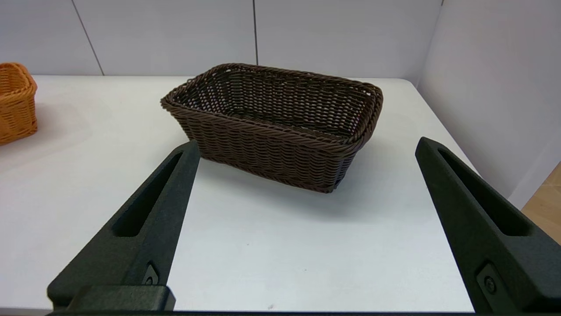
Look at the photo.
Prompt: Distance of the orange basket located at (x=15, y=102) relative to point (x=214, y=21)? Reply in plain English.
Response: approx 15.2 in

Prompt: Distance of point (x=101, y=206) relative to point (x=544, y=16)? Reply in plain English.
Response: approx 23.4 in

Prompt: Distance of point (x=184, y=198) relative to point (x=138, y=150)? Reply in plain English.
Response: approx 16.1 in

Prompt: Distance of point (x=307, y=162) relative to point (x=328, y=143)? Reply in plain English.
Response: approx 1.8 in

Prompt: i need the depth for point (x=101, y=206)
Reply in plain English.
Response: The camera is 14.5 in from point (x=101, y=206).

